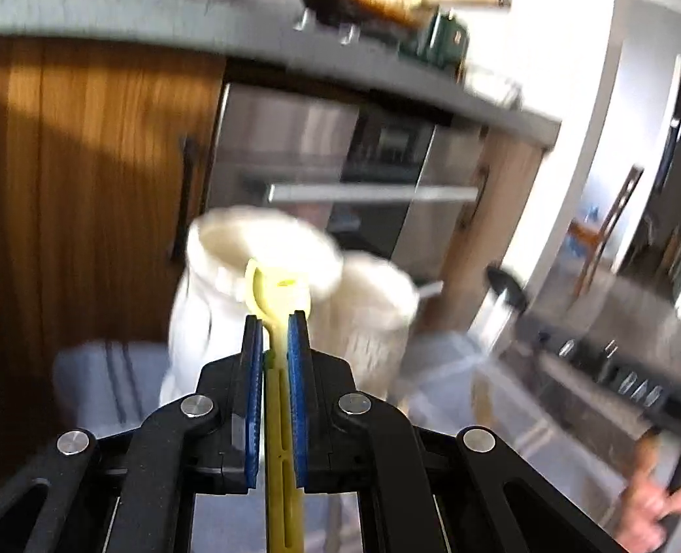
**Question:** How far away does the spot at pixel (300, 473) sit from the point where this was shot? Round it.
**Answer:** It's 3 in away.

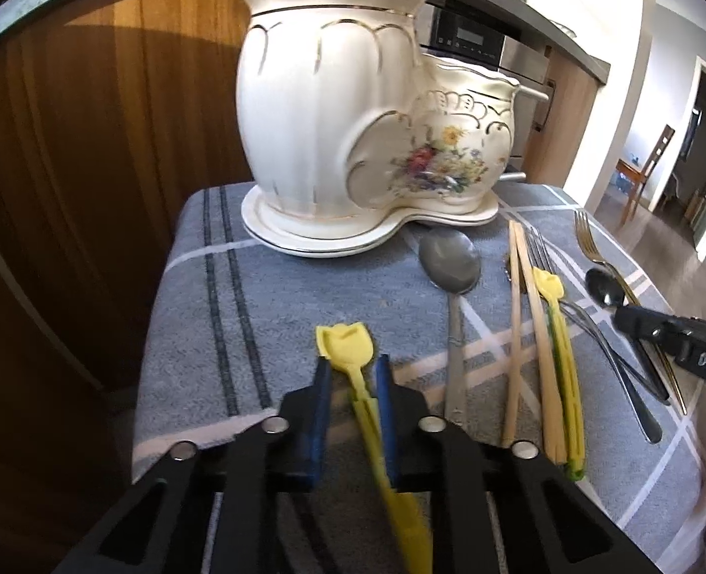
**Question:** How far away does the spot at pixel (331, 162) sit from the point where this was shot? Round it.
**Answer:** It's 5 in away.

